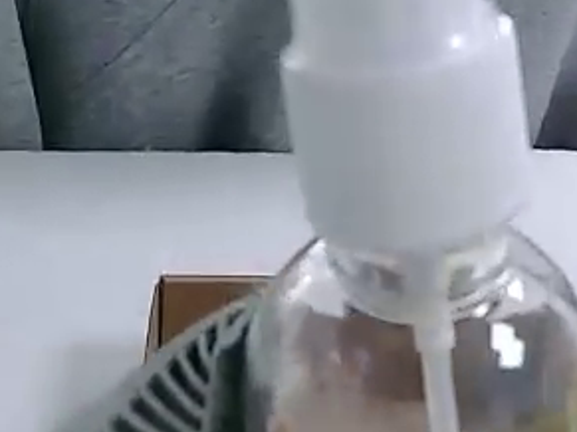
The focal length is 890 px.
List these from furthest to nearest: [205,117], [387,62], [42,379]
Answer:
[205,117], [42,379], [387,62]

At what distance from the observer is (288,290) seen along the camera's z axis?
0.11 meters

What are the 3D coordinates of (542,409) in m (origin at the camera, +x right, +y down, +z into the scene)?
(0.027, 0.020, 0.094)

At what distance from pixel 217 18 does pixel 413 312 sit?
476mm

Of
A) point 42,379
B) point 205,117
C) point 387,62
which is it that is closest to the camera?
point 387,62

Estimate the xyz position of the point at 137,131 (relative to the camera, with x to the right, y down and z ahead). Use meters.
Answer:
(-0.097, -0.055, 0.589)

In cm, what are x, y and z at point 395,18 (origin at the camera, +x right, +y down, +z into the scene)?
(1.0, -1.9, 8.4)

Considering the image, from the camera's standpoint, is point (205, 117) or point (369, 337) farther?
point (205, 117)

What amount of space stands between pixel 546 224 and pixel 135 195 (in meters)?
0.21

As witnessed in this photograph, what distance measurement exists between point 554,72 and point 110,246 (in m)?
0.32

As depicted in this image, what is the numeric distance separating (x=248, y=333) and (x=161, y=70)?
0.47 m

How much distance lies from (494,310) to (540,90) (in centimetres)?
52.3

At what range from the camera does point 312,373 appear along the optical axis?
10.0 cm

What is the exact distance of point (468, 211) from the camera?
0.298 feet

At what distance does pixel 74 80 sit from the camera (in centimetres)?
57.8

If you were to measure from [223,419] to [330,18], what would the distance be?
0.04 metres

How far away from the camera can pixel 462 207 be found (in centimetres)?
9.1

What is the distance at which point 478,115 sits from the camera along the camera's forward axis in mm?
89

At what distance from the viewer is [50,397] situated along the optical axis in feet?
1.19

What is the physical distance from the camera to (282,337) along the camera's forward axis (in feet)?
0.34

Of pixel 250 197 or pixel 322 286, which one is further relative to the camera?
pixel 250 197

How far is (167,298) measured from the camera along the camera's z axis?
0.37m

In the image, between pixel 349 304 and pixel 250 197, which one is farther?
pixel 250 197
